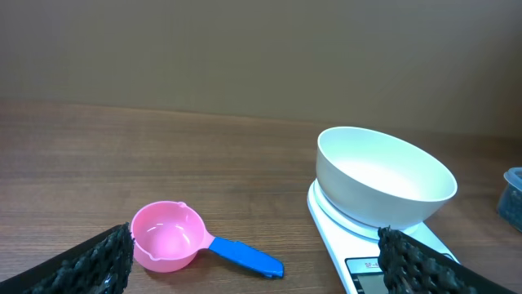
A card covers exactly one half of the image, left or right. Which half must it be if the part of the scale at 351,238 is hidden?
A) left
B) right
Answer: B
Is the bowl at 387,183 farther from the right or left edge of the photo?
A) right
B) left
Answer: B
